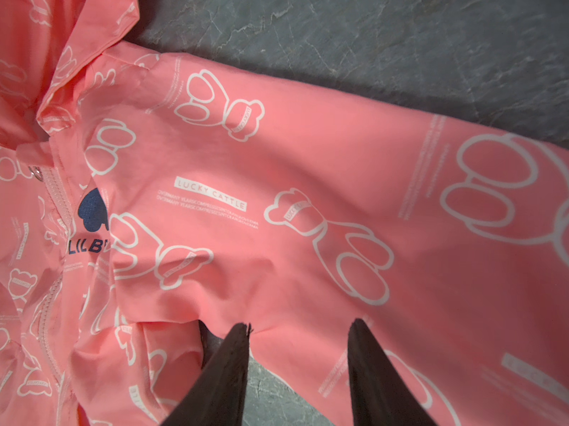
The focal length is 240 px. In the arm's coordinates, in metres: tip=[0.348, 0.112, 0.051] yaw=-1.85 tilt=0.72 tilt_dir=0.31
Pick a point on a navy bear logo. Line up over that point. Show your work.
Navy bear logo: pixel (91, 209)
Where the gripper would land: (320, 322)
Error right in the picture ≈ -0.213 m
Error up in the picture ≈ 0.062 m
Picture right, in the arm's axes = (cos(yaw), sin(yaw)) = (cos(-1.85), sin(-1.85)) = (-0.276, -0.961)
Picture up, in the arm's axes = (-sin(yaw), cos(yaw)) = (0.961, -0.276)
Move = error right * picture right + error up * picture up = -0.213 * (-0.276, -0.961) + 0.062 * (0.961, -0.276) = (0.118, 0.188) m
Target = tip + move = (0.348, 0.112) + (0.118, 0.188) = (0.466, 0.300) m
Distance to move = sqrt(0.118^2 + 0.188^2) = 0.222 m
Already lined up (within 0.02 m)? 0.222 >= 0.02, so no
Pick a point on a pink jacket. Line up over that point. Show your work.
Pink jacket: pixel (235, 196)
Where the gripper would land: (320, 322)
Error right in the picture ≈ -0.047 m
Error up in the picture ≈ 0.061 m
Picture right, in the arm's axes = (cos(yaw), sin(yaw)) = (cos(-1.85), sin(-1.85)) = (-0.276, -0.961)
Picture up, in the arm's axes = (-sin(yaw), cos(yaw)) = (0.961, -0.276)
Move = error right * picture right + error up * picture up = -0.047 * (-0.276, -0.961) + 0.061 * (0.961, -0.276) = (0.072, 0.028) m
Target = tip + move = (0.348, 0.112) + (0.072, 0.028) = (0.420, 0.140) m
Distance to move = sqrt(0.072^2 + 0.028^2) = 0.077 m
Already lined up (within 0.02 m)? 0.077 >= 0.02, so no
